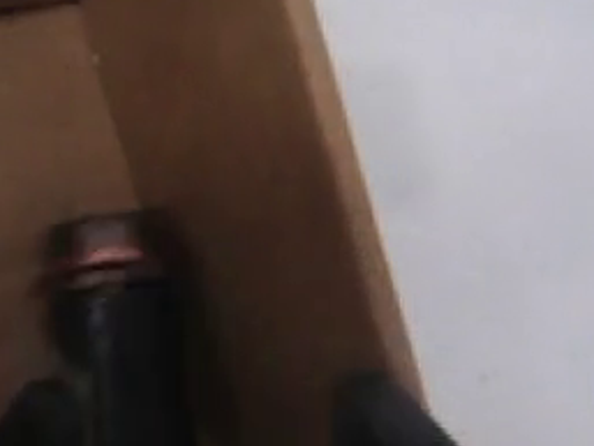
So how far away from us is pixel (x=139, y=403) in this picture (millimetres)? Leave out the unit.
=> 146
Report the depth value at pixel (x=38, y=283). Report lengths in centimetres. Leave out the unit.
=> 16.1
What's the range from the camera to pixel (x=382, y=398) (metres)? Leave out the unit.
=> 0.109
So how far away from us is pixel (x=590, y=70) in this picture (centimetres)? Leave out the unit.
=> 22.0
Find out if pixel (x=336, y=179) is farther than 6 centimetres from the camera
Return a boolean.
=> True
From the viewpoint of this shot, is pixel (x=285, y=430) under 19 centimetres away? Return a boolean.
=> True
